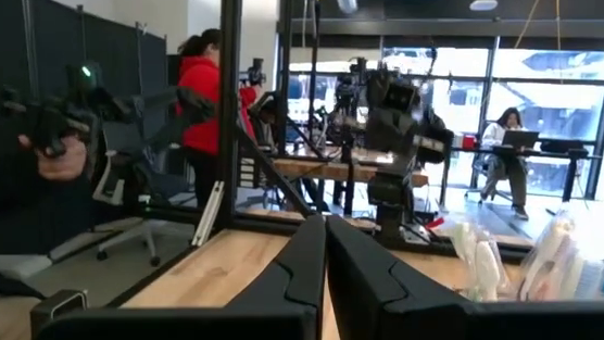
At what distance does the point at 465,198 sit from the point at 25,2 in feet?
14.018

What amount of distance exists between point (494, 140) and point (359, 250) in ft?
14.098

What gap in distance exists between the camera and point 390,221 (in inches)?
28.66

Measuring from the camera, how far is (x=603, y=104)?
3.772m

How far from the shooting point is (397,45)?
4052 mm

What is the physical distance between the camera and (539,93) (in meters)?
3.935

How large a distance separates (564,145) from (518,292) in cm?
446.3

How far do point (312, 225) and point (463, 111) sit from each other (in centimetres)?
450.2

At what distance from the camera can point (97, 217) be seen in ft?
9.175

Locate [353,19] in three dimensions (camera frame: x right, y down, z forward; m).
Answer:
(0.591, -1.734, 4.080)

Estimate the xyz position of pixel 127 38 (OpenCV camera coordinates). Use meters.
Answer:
(-1.534, -1.156, 3.081)

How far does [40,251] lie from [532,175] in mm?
4618

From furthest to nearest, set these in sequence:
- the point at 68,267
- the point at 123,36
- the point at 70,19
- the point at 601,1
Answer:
the point at 601,1, the point at 123,36, the point at 70,19, the point at 68,267

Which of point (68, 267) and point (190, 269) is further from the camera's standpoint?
point (68, 267)

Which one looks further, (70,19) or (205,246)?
(70,19)

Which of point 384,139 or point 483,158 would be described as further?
point 483,158

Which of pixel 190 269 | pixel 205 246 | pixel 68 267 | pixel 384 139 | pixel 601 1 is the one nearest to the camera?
pixel 384 139

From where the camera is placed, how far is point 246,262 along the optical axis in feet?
2.041

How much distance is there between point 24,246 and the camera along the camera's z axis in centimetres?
223.8

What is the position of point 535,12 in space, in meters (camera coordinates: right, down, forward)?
(2.434, -1.645, 3.712)

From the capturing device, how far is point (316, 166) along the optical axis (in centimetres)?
176.5

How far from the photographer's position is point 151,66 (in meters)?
3.342

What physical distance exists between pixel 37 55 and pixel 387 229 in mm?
2595
